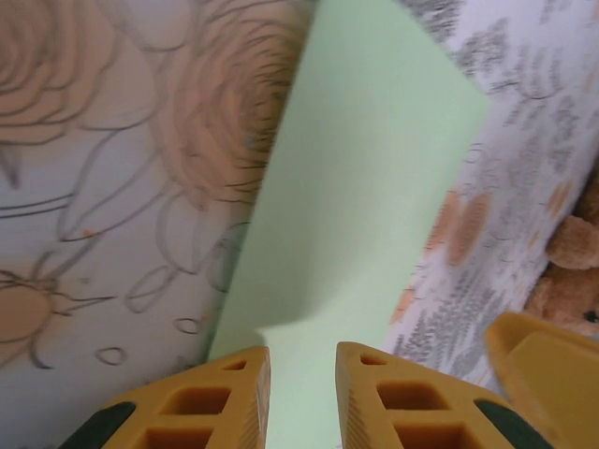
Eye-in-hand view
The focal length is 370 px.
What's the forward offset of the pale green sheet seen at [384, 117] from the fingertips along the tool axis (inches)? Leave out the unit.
1.2
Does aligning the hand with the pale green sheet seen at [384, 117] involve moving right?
yes
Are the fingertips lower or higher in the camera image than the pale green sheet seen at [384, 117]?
lower
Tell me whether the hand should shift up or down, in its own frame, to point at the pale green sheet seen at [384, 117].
up
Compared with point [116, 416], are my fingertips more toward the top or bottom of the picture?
top
